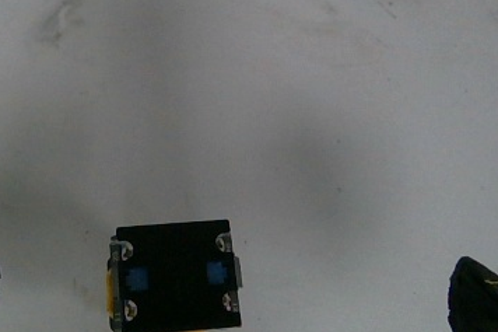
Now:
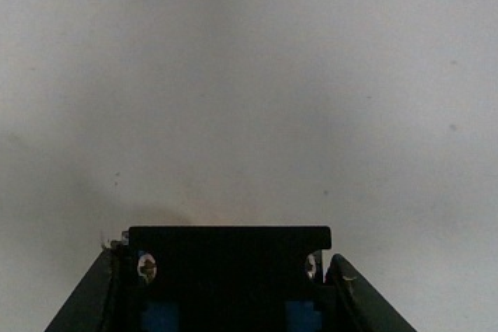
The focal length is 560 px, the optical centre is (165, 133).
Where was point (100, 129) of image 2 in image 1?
[72, 197]
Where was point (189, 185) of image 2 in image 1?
hidden
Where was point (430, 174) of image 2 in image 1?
[323, 226]
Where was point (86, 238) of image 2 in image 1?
[61, 283]
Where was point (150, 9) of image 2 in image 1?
[110, 104]
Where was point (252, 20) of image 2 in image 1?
[188, 112]
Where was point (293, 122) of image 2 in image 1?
[219, 189]
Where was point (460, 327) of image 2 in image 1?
out of view
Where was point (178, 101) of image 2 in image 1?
[132, 175]
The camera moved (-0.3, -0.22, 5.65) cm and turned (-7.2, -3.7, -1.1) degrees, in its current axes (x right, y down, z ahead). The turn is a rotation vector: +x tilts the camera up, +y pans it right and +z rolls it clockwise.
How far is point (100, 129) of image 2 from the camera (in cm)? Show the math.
Same point in image 1: (72, 197)
Lens distortion: small
Without the rotation = (72, 197) rotated by (7.2, 3.7, 1.1) degrees = (109, 125)
Disparity in x = 109 - 100 = 9 px, too small to triangulate
Depth by eye: about 17.9 cm
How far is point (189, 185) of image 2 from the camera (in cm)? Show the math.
Same point in image 1: hidden, so can't triangulate
Depth by eye: about 17.5 cm
